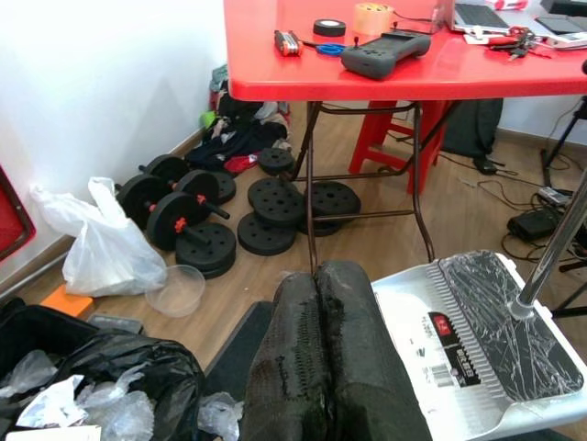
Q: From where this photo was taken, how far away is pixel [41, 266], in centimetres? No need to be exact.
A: Roughly 114 cm
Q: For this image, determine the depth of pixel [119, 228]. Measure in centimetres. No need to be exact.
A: Roughly 105 cm
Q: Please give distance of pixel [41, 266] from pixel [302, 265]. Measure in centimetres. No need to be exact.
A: Roughly 80 cm
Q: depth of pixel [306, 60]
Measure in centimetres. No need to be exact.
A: Roughly 70 cm
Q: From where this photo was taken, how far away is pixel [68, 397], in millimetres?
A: Roughly 674 mm
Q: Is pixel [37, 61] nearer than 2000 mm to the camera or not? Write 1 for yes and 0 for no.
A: 1
